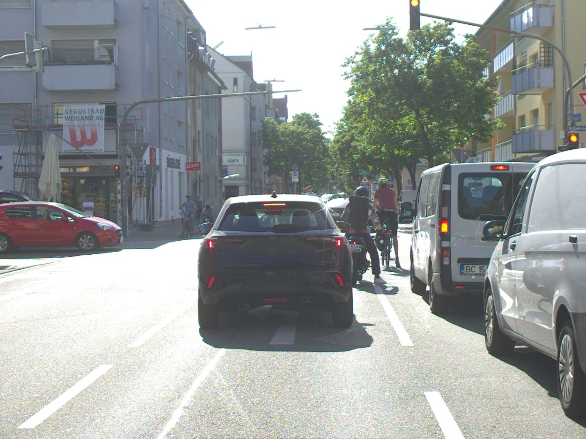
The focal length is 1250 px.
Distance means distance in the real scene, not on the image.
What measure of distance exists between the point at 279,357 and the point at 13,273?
598 inches

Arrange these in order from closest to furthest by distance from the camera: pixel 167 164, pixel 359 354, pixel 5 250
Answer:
pixel 359 354 < pixel 5 250 < pixel 167 164

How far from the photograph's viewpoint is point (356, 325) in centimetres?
1427

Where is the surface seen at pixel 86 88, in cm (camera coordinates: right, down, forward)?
(-926, -587, 5643)

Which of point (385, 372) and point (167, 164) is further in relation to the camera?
point (167, 164)

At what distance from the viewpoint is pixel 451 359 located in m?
11.6

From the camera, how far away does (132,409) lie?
9152 mm

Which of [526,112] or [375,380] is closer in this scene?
[375,380]

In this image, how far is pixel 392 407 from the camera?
9.11 meters

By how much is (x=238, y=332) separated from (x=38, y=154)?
44.3 meters

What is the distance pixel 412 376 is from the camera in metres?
10.7

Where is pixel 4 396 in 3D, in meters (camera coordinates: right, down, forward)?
(-2.21, 1.35, 9.62)

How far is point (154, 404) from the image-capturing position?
923 centimetres

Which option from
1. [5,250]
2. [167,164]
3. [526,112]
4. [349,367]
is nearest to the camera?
[349,367]

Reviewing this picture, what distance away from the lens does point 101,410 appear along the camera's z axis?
9.01 meters

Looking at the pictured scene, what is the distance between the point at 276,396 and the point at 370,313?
6.67 metres

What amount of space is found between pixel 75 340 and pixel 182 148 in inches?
2073

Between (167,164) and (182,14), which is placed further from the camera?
(182,14)

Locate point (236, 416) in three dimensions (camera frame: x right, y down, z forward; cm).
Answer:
(-39, 135, 866)

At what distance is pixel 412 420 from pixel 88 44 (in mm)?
50176

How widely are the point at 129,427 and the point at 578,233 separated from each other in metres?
3.41

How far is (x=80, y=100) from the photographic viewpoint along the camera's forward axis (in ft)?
186

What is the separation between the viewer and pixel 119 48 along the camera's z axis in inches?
2430
